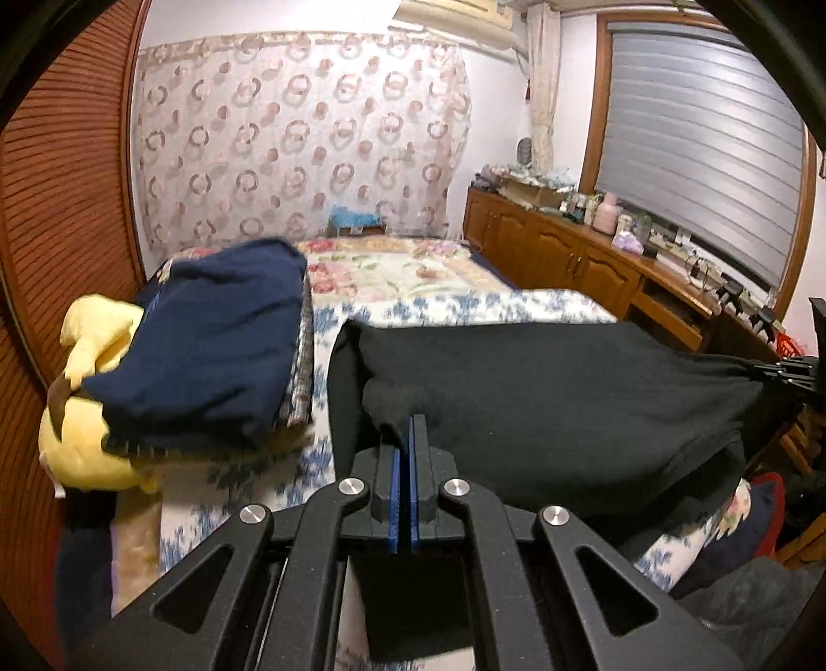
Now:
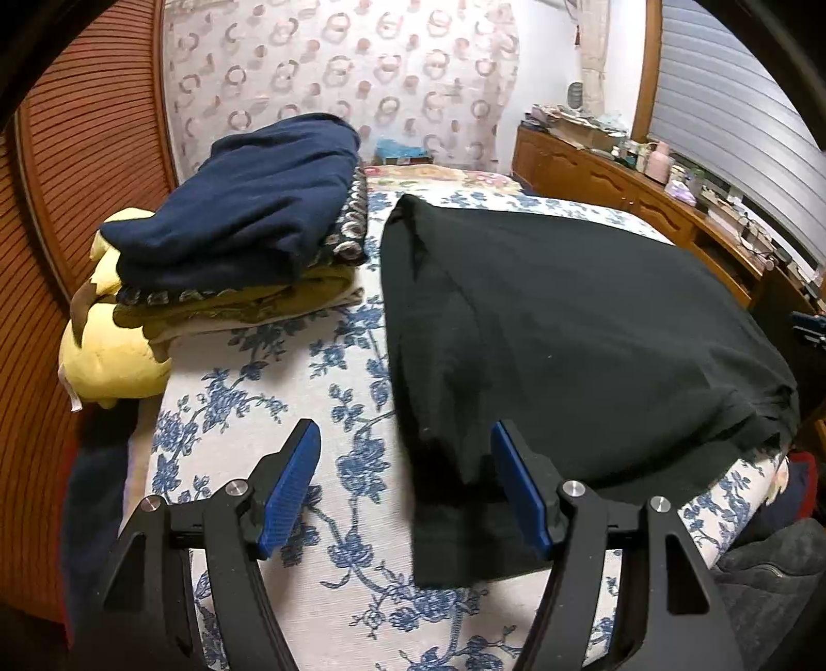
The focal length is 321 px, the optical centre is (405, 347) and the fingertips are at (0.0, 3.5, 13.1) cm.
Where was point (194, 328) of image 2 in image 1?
[174, 464]
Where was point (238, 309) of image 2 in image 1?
[211, 456]
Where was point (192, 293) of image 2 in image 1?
[173, 450]
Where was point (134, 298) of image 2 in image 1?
[124, 447]
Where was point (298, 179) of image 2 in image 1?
[251, 347]
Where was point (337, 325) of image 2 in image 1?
[296, 469]
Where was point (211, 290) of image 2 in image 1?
[190, 448]
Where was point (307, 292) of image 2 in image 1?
[268, 445]
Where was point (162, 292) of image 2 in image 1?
[148, 447]
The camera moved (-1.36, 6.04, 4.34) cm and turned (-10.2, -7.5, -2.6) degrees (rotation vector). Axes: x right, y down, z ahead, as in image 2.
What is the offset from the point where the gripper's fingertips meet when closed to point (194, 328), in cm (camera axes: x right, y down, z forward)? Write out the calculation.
Same point in image 1: (174, 464)
Lens distortion: too large to triangulate
Depth ≈ 17.9 cm
Right of the camera ≈ -14.0 cm
Down from the camera ≈ -1.3 cm
Offset = (right, down, depth) − fingertips = (-14.0, -1.3, 17.9) − (0.0, 3.5, 13.1) = (-14.0, -4.8, 4.8) cm
Is that point where the fingertips would close? no
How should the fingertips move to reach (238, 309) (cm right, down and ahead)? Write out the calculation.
Same point in image 1: (211, 456)
Lens distortion: too large to triangulate
Depth ≈ 17.9 cm
Right of the camera ≈ -10.4 cm
Down from the camera ≈ -2.4 cm
Offset = (right, down, depth) − fingertips = (-10.4, -2.4, 17.9) − (0.0, 3.5, 13.1) = (-10.4, -5.9, 4.8) cm
Is that point where the fingertips would close? no
